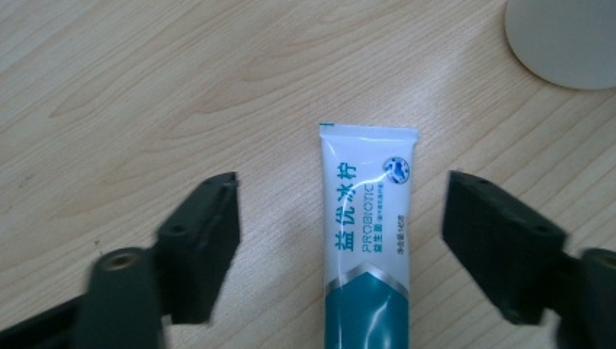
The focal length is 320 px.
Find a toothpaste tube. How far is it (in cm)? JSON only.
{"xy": [366, 151], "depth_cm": 14.3}
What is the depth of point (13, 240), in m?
0.167
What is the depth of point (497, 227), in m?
0.075
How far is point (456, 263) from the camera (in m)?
0.141
